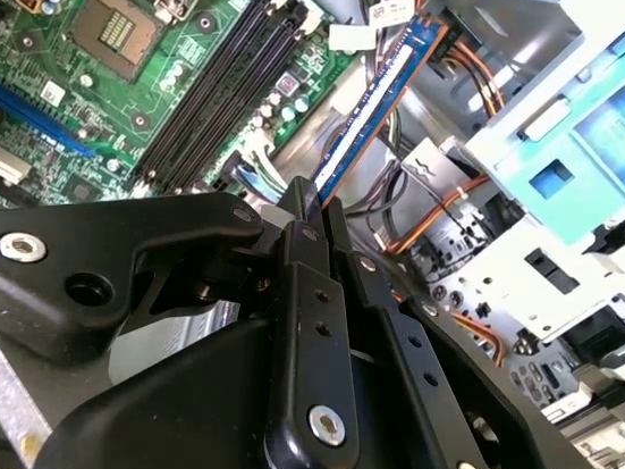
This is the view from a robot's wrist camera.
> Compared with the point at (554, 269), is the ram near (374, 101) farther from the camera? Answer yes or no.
No
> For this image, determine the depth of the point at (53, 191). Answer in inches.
Its depth is about 12.1 in.
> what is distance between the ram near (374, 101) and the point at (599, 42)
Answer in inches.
About 2.6 in, straight-line.
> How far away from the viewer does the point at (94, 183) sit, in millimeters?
Its depth is about 305 mm.
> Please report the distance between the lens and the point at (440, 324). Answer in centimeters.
Around 11.3 cm.
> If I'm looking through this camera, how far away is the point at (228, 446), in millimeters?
About 61 mm from the camera.
